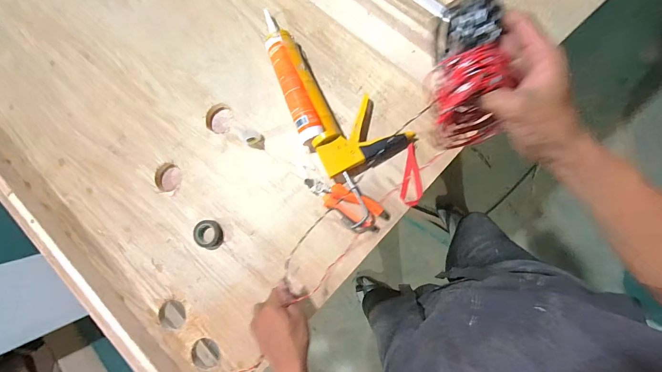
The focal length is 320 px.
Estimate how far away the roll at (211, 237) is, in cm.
61.4
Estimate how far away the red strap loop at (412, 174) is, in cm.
56.3
